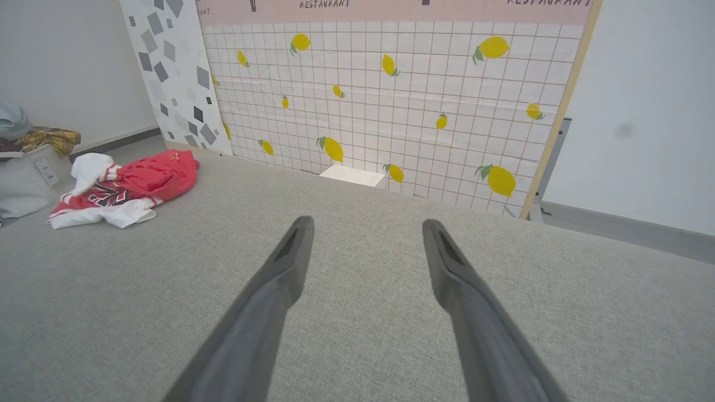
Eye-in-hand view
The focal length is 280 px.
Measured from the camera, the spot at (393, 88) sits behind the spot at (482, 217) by 17 in.
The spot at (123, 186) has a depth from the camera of 15 in.
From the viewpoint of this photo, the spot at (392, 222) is 14 in away.
